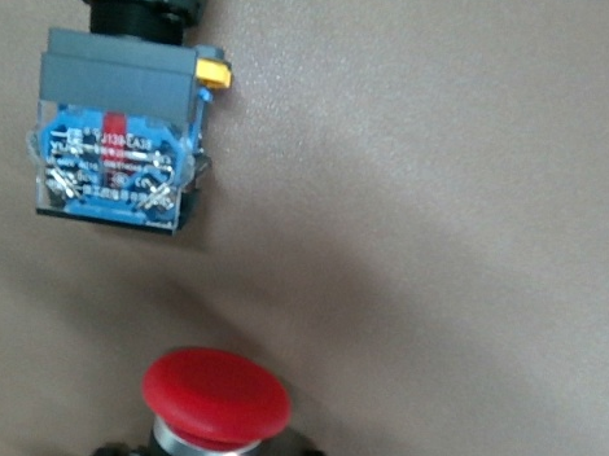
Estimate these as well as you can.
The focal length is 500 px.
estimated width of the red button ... 3.8 cm
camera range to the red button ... 12.1 cm
